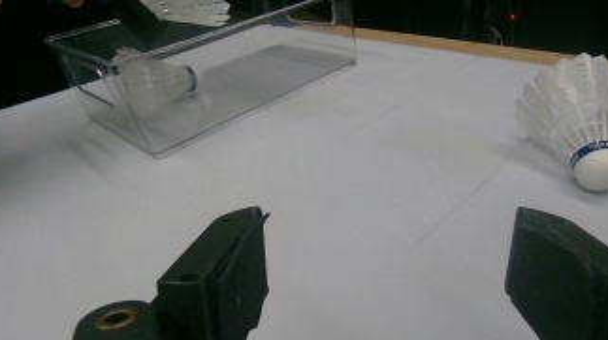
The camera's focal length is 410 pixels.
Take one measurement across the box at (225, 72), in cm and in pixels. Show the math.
Physical size ≈ 26.7 cm
Opposite edges: (80, 97), (354, 50)
Size in the image = √((354 - 80)² + (97 - 50)²) = 278 px
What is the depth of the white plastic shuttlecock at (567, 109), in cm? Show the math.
Physical size ≈ 7.0 cm
Opposite edges: (563, 60), (573, 171)
Size in the image = √((573 - 563)² + (171 - 60)²) = 111 px
Depth = focal length · physical size / size in the image = 410 · 7.0 / 111 = 25.9 cm
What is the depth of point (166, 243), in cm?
24.3
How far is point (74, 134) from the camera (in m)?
0.379
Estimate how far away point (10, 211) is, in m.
0.288
